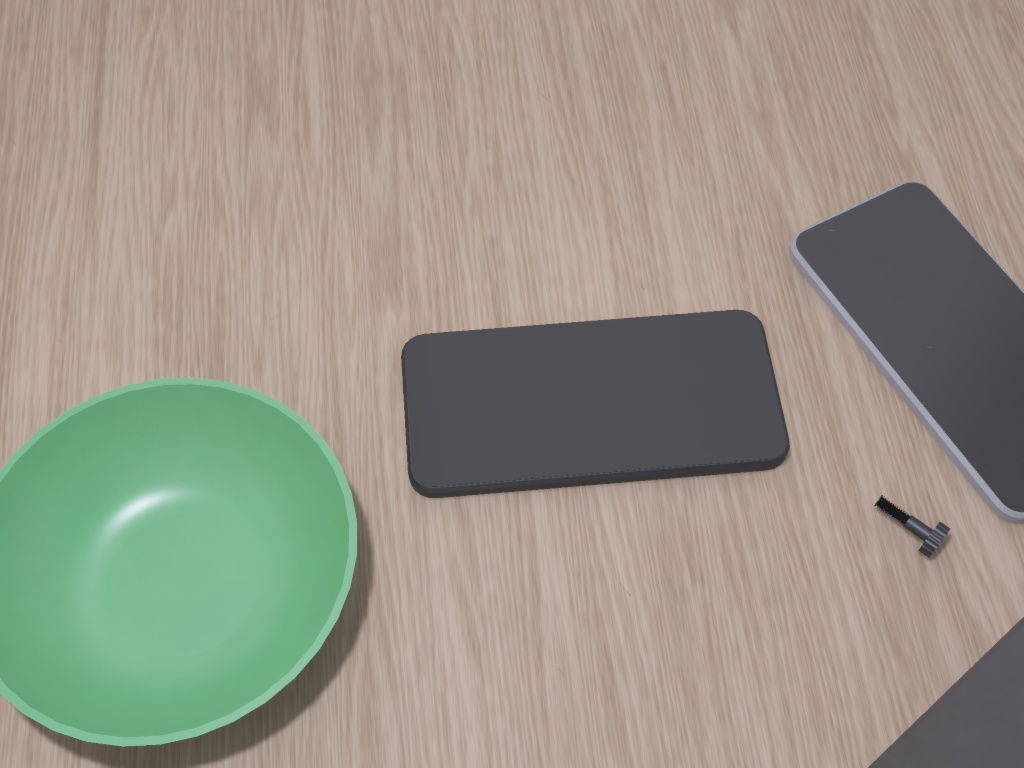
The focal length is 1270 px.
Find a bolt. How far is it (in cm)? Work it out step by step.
Pixel: (915, 526)
Edge pixels: (879, 498), (939, 543)
Size in pixels = sqrt((939 - 879)^2 + (543 - 498)^2) = 75 px
Actual size ≈ 2.9 cm
Depth = focal length * actual size / size in pixels = 1270 * 2.9 / 75 = 49.1 cm
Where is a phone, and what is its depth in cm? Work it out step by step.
Pixel: (590, 403)
Edge pixels: (405, 417), (777, 388)
Size in pixels = sqrt((777 - 405)^2 + (417 - 388)^2) = 373 px
Actual size ≈ 15.6 cm
Depth = focal length * actual size / size in pixels = 1270 * 15.6 / 373 = 53.1 cm
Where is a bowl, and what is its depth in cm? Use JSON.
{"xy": [168, 560], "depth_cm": 50.0}
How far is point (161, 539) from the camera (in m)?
0.505
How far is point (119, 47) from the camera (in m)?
0.642
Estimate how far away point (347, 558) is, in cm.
46.3
